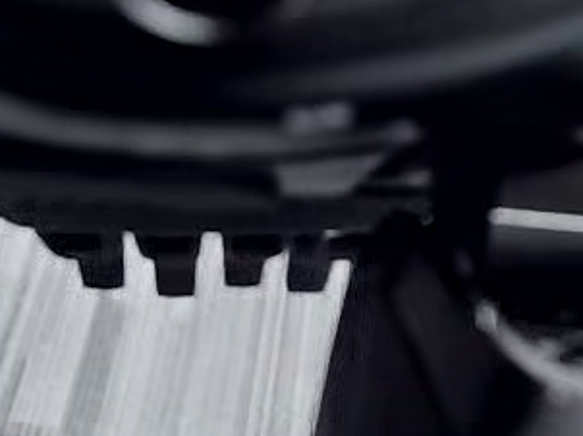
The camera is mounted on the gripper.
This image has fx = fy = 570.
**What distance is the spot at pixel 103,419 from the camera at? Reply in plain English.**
The camera is separated from the spot at pixel 103,419 by 49.5 centimetres.

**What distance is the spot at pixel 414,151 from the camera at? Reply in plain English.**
The camera is separated from the spot at pixel 414,151 by 5.4 centimetres.

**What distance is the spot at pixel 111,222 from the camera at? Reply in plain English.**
The camera is separated from the spot at pixel 111,222 by 6.7 centimetres.

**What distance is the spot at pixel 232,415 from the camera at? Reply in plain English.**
The camera is separated from the spot at pixel 232,415 by 53.7 centimetres.

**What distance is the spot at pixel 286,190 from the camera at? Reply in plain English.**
The camera is separated from the spot at pixel 286,190 by 6.0 centimetres.

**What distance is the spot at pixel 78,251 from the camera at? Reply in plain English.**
The camera is separated from the spot at pixel 78,251 by 10.1 centimetres.

